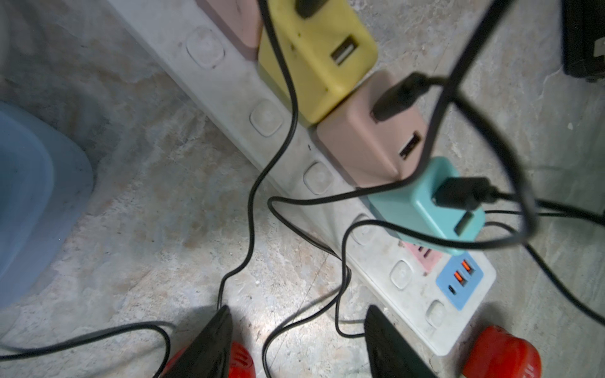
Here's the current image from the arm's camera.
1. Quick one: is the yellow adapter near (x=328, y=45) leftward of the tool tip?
no
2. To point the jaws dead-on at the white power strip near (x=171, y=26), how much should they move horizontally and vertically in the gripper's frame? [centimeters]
6.2 left, 10.9 up
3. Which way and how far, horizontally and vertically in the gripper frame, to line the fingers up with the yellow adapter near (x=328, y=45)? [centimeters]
1.0 right, 9.8 up
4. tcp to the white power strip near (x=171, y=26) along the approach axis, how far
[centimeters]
6.3
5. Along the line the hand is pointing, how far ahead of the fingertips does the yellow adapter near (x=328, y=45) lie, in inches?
1.0
